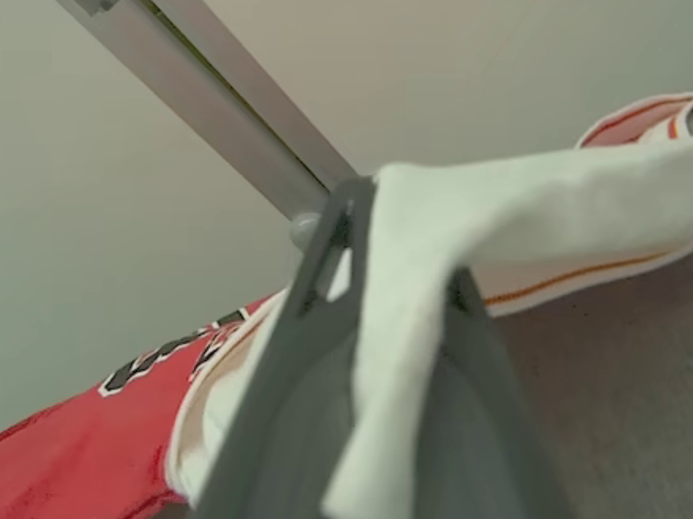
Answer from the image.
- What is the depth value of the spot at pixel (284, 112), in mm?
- around 599 mm
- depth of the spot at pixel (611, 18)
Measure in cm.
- around 53.7 cm
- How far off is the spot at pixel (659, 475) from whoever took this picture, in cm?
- around 19.9 cm
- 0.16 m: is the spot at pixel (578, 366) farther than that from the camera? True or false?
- true
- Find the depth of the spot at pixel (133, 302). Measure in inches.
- around 30.0 in
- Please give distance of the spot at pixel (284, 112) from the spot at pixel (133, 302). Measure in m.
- around 0.274 m
